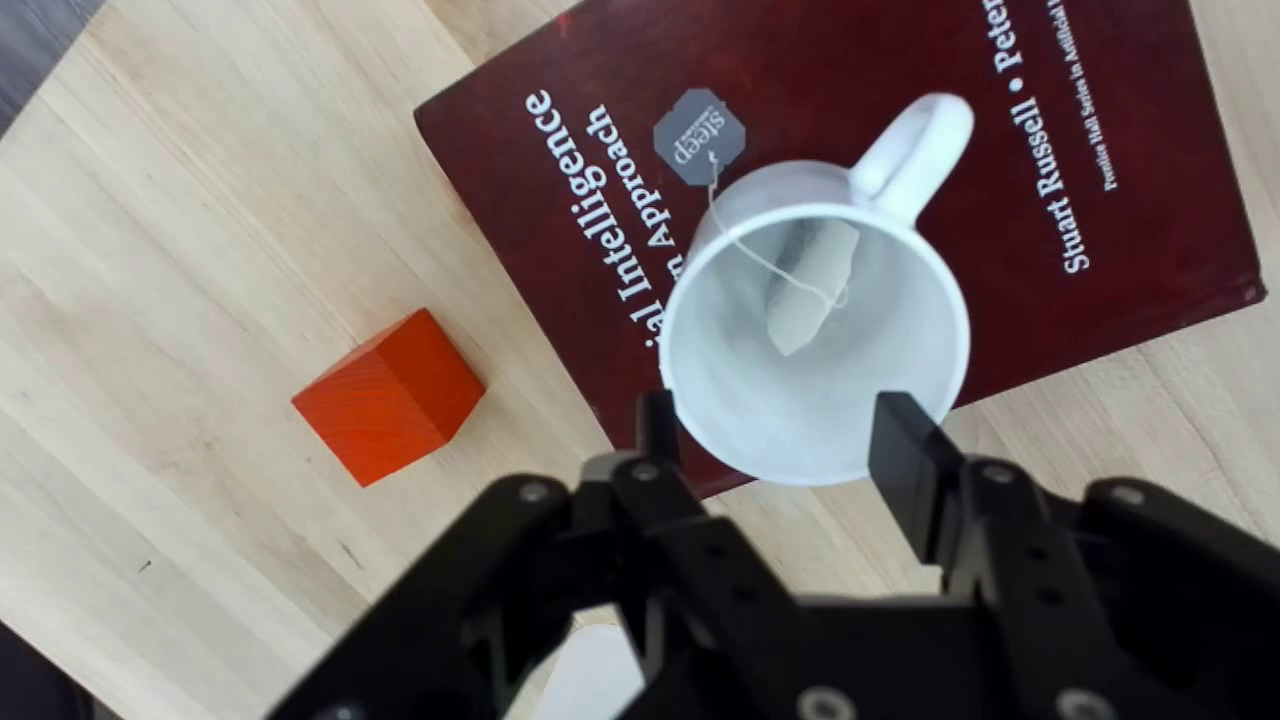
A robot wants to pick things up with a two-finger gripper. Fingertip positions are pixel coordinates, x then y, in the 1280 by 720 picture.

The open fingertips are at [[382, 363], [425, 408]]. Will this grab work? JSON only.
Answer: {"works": false, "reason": "too_narrow"}

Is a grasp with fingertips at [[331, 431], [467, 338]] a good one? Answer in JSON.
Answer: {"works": true}

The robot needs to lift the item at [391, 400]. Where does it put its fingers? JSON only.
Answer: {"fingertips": [[340, 330], [462, 438]]}

